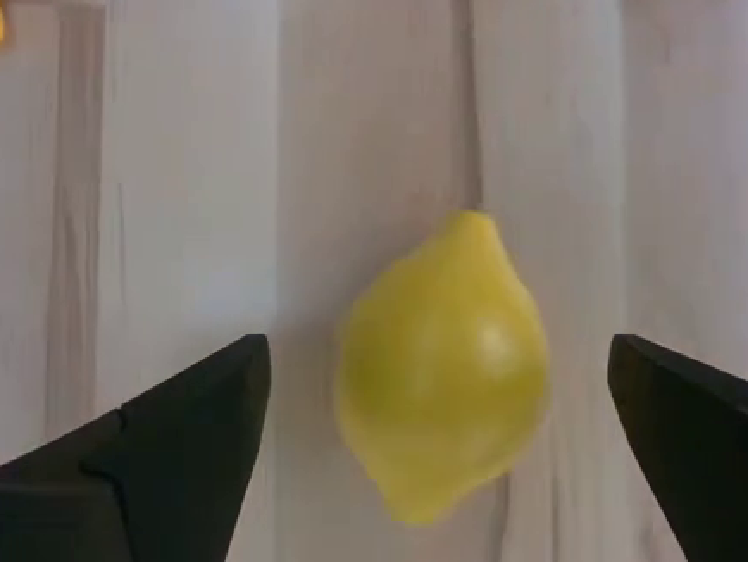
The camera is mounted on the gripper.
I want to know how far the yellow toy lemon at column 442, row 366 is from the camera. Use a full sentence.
From the viewpoint of this photo, the yellow toy lemon at column 442, row 366 is 10.1 cm away.
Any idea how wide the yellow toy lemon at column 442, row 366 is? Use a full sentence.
Width-wise, the yellow toy lemon at column 442, row 366 comes in at 4.7 cm.
